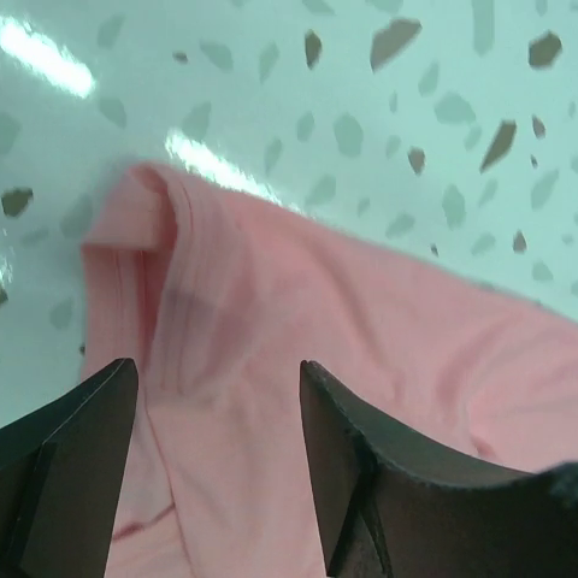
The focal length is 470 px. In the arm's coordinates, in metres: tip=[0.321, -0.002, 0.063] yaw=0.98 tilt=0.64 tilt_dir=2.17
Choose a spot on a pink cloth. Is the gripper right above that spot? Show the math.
Pink cloth: at (217, 288)
Spot straight below the gripper: (188, 322)
Error right in the image ≈ 0.012 m
Error up in the image ≈ 0.014 m
Image right, in the arm's axes = (cos(yaw), sin(yaw)) = (cos(0.98), sin(0.98)) = (0.557, 0.830)
Image up, in the arm's axes = (-sin(yaw), cos(yaw)) = (-0.830, 0.557)
Move = error right × image right + error up × image up = 0.012 × (0.557, 0.830) + 0.014 × (-0.830, 0.557) = (-0.005, 0.018) m
Target = tip + move = (0.321, -0.002) + (-0.005, 0.018) = (0.316, 0.016) m
Distance to move = √((-0.005)² + 0.018²) = 0.019 m
Lined up (within 0.02 m)? 0.019 < 0.02, so yes
